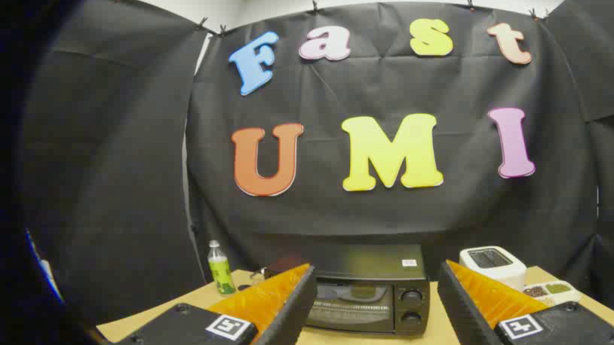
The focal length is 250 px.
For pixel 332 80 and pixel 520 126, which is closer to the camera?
pixel 520 126

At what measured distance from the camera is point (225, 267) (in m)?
0.653

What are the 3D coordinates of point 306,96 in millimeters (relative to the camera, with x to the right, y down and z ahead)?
(-15, -350, 967)

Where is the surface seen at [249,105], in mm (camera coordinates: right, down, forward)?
(-273, -333, 1054)

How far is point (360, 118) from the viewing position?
0.888 m

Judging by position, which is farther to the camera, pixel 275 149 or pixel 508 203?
pixel 275 149

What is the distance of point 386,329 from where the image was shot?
1.285ft

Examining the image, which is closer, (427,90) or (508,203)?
(508,203)

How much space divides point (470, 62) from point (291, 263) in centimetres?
104.5

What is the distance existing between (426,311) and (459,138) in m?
0.681

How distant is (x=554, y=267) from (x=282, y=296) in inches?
43.45

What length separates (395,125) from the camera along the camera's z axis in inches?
33.09

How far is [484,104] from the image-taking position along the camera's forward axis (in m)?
0.722

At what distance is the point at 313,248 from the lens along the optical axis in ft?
2.015

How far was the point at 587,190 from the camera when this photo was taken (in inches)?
19.34

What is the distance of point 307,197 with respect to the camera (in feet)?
2.882

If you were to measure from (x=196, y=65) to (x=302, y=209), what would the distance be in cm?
101.7
